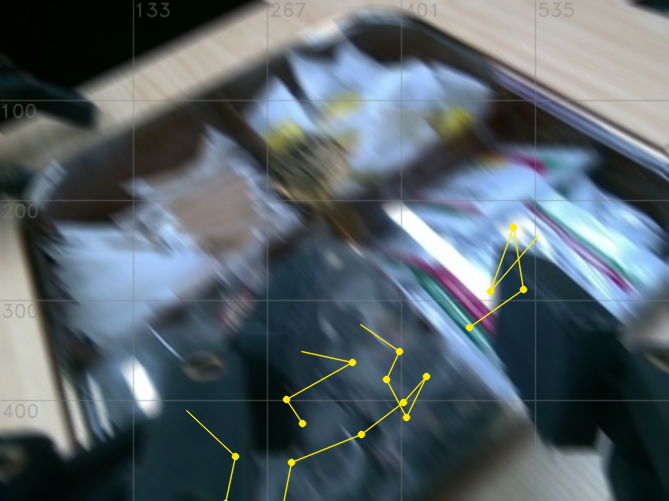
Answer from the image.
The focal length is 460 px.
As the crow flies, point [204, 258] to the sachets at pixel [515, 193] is 0.144 m.
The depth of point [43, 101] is 0.364 m.
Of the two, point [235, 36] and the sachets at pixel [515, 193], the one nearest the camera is the sachets at pixel [515, 193].
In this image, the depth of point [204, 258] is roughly 0.213 m.
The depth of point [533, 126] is 0.234 m.
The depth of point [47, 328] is 0.198 m.
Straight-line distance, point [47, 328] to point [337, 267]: 0.124 m.
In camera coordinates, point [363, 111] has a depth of 0.247 m.
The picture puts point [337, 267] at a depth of 0.189 m.
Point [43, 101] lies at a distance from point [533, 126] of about 0.357 m.
